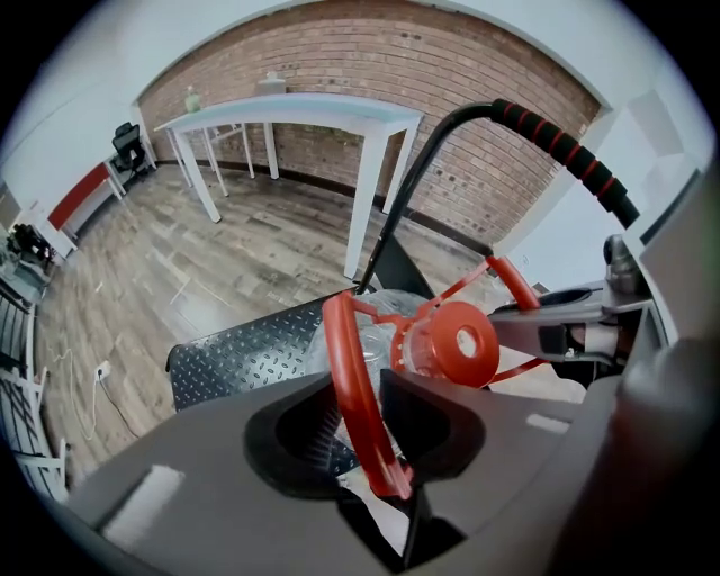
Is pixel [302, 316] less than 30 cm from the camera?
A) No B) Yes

A

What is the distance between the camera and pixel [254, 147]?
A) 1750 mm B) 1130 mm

B

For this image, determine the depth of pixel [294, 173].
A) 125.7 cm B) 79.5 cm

A

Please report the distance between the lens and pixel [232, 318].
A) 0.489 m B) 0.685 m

B

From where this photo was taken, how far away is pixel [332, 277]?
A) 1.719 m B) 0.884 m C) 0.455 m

B

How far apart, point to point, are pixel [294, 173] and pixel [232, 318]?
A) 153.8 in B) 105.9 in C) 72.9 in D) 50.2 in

D

